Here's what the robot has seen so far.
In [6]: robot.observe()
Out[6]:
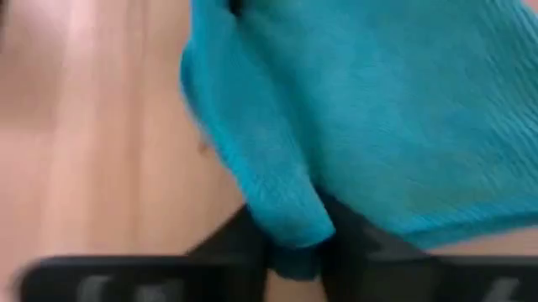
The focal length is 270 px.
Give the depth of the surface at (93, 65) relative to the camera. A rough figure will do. around 13 cm
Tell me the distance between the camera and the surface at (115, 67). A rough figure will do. around 13 cm
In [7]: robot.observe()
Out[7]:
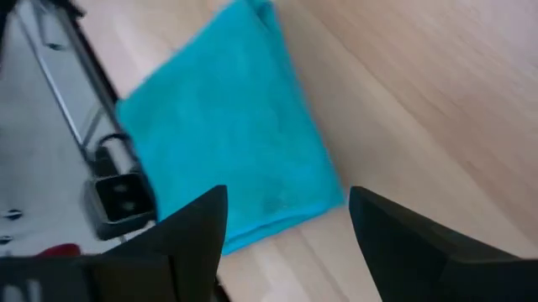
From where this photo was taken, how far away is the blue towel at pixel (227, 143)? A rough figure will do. around 19 cm
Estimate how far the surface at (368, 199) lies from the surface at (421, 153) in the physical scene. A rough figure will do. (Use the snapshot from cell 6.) around 3 cm
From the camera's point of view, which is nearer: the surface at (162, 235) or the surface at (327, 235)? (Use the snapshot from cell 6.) the surface at (327, 235)
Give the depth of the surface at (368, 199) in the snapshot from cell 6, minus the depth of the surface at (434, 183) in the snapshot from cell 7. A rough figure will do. -4 cm
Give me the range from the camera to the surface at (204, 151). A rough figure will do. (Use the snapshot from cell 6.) around 11 cm
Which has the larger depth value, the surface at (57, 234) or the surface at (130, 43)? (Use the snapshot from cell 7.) the surface at (57, 234)
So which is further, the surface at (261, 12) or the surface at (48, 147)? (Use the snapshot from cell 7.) the surface at (48, 147)
